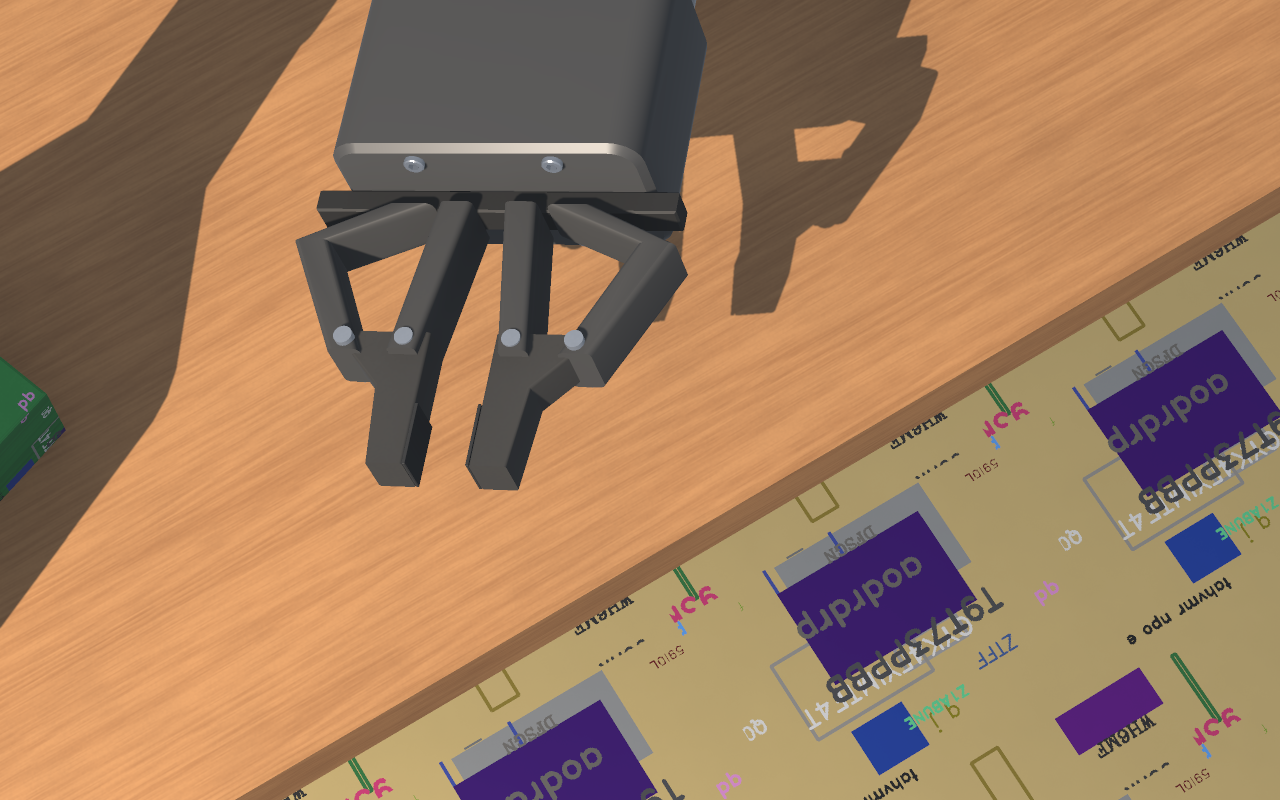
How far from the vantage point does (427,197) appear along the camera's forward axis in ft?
2.416

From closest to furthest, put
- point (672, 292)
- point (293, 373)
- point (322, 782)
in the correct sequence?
point (672, 292) → point (293, 373) → point (322, 782)

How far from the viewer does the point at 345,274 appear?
739 mm

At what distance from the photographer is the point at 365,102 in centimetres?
73.3

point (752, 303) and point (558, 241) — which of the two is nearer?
point (558, 241)

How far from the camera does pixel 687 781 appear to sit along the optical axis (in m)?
1.743

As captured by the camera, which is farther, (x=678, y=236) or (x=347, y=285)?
(x=678, y=236)

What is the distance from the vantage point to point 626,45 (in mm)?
723

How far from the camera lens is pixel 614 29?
726 millimetres

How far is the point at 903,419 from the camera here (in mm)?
827

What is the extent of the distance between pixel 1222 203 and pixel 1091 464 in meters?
0.983

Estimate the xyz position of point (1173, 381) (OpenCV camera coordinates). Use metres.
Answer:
(0.313, -0.011, 1.823)

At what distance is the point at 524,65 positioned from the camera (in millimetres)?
727

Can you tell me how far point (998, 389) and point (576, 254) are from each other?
1019mm

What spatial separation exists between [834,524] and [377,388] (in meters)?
1.099

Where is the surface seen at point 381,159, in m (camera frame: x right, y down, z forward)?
(-0.061, -0.056, 0.729)

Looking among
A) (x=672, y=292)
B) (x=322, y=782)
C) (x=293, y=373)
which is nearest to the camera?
(x=672, y=292)

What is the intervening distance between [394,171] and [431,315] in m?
0.039

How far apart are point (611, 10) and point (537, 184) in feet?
0.146

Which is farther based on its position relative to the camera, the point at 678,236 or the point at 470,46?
the point at 678,236

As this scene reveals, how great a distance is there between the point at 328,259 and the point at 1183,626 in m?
1.124

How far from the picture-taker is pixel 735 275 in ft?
2.709

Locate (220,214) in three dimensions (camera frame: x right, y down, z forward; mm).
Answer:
(-112, -50, 831)
